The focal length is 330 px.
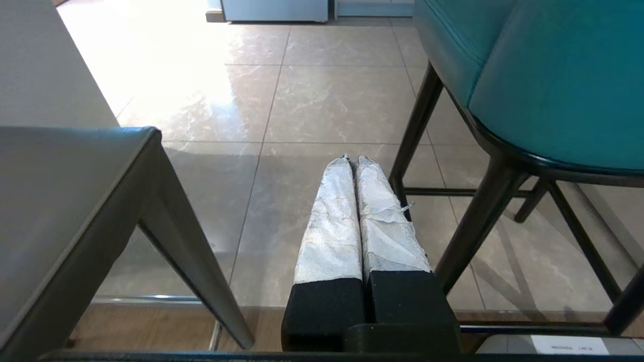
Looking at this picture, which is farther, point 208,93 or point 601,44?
point 208,93

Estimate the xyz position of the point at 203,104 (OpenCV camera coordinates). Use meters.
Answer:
(-0.480, -0.326, 1.315)

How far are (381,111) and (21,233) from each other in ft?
3.96

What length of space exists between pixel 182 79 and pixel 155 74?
148 mm

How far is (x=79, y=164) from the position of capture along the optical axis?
0.25m

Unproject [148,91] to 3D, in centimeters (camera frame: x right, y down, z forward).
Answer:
(-74.3, -40.1, 138.6)

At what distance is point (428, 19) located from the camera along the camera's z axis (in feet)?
1.47

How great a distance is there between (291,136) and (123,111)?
69.4cm

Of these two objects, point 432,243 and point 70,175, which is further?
point 432,243

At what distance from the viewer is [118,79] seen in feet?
4.77

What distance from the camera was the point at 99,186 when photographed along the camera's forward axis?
233mm

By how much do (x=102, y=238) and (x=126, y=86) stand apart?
1457 mm

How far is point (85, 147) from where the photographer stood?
260mm

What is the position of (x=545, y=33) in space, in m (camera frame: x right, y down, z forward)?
(0.159, -0.108, 0.230)

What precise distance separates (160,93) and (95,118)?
404 mm

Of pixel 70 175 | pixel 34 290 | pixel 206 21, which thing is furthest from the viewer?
pixel 206 21

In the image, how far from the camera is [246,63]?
156.7 centimetres

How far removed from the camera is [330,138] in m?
1.17

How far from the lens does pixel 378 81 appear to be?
56.97 inches

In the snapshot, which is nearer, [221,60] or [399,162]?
[399,162]

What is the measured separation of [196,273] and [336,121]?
0.92 m

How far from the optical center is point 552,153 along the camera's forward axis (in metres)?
0.28

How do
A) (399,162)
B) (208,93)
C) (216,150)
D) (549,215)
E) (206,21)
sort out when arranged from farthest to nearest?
(206,21) → (208,93) → (216,150) → (549,215) → (399,162)
